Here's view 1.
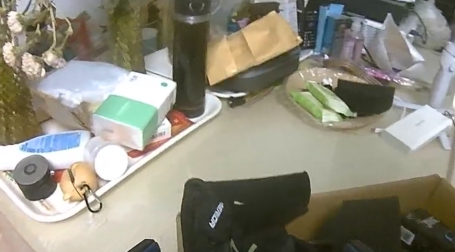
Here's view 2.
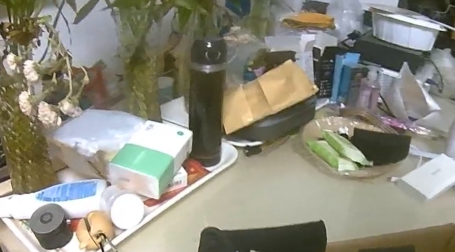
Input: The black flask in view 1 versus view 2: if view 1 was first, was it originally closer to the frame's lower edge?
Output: no
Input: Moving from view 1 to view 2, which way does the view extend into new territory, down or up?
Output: up
